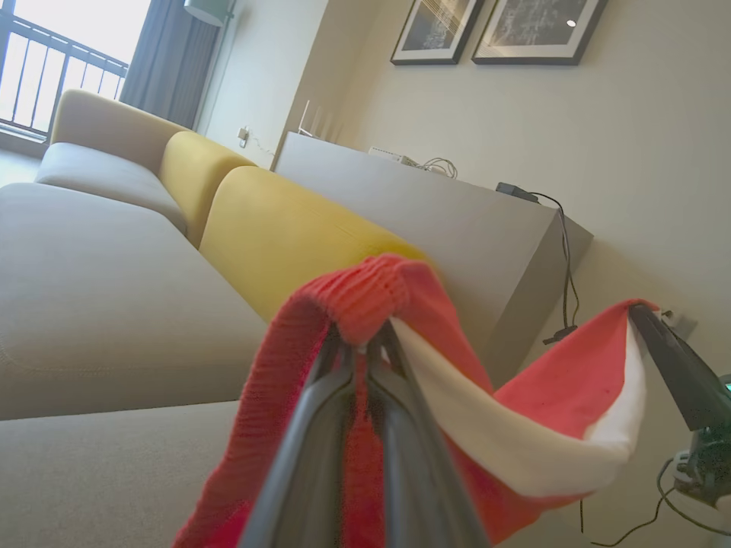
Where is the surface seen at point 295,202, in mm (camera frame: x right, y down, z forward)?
(-224, -231, 1203)

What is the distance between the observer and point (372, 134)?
6.171 feet

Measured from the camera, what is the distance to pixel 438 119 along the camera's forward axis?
1.577 metres

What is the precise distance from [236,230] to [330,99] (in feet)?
3.513

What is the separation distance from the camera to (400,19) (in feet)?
6.134

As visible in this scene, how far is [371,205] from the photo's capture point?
53.32 inches

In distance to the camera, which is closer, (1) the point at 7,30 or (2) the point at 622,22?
(2) the point at 622,22

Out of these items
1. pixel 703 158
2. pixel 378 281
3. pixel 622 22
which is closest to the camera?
pixel 378 281

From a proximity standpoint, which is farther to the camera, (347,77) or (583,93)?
(347,77)

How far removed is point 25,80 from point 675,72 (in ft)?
13.639

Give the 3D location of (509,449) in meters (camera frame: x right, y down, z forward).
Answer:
(0.041, 0.050, 0.104)

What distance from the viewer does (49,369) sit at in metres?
0.547

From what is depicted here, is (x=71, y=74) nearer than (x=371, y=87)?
No

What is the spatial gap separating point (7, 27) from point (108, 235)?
10.323 ft

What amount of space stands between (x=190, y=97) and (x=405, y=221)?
312.7 cm

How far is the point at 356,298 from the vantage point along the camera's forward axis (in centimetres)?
8.9

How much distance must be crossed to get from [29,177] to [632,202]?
11.031 ft

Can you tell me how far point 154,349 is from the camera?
67.3 cm

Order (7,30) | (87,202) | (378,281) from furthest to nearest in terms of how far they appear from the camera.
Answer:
(7,30), (87,202), (378,281)

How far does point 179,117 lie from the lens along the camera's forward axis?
11.137ft

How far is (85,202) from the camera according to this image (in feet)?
4.114

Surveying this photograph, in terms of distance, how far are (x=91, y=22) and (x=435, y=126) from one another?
3.241m

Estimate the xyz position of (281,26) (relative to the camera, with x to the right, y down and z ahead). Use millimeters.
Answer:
(-508, -1500, 2271)
